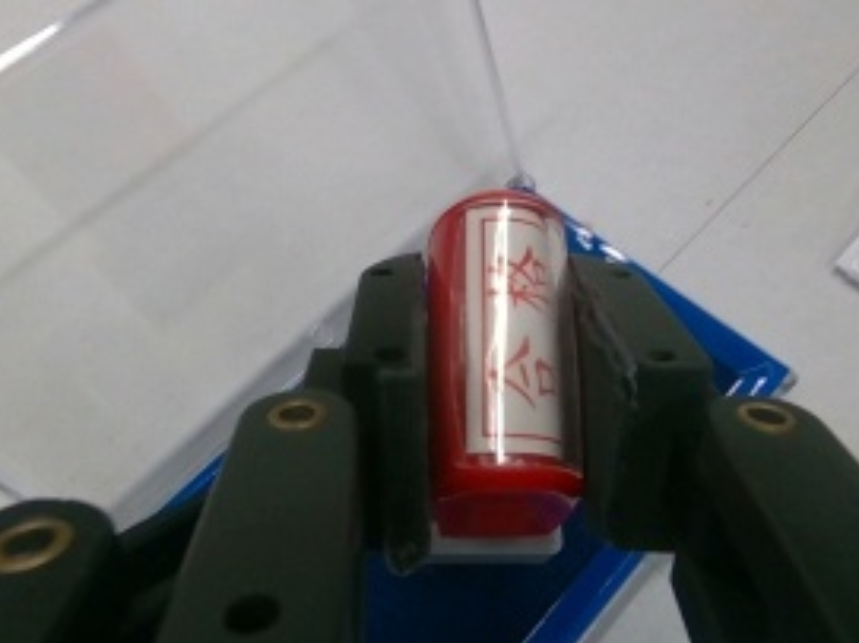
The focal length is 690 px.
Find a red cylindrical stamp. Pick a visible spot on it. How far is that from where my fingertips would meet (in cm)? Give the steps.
Where the fingertips would meet: at (477, 350), depth ≈ 10.8 cm
Red cylindrical stamp: at (499, 315), depth ≈ 10.2 cm
Ahead = object depth - fingertip depth = 10.2 - 10.8 = -0.6 cm
Right of the fingertips ≈ 0.3 cm
Down from the fingertips ≈ -0.5 cm
Straight-line distance = sqrt(ahead^2 + right^2 + down^2) = sqrt((-0.6)^2 + 0.3^2 + (-0.5)^2) = 0.8 cm
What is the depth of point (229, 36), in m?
0.23
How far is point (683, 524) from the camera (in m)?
0.09
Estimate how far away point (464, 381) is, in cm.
9.9
